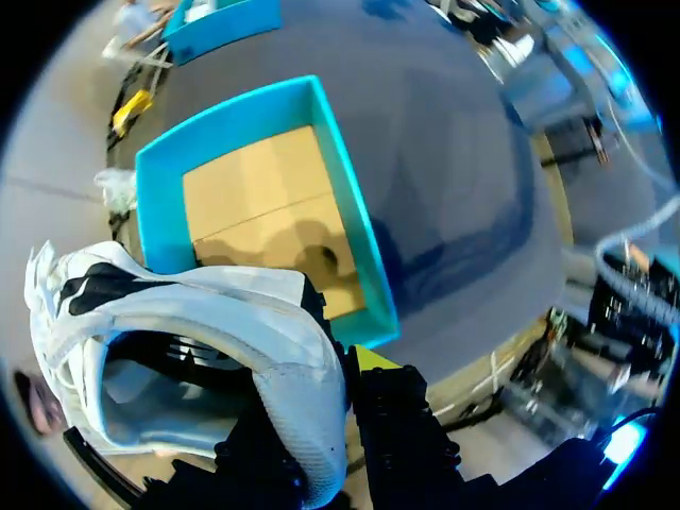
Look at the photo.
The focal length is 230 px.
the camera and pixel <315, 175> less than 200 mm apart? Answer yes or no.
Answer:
No.
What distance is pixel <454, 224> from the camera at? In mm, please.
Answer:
405 mm.
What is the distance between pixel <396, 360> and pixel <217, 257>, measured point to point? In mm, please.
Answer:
395 mm.
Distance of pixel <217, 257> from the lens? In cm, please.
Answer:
36.5 cm.
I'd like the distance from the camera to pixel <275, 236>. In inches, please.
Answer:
14.7 in.
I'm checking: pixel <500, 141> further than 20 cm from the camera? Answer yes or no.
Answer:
Yes.
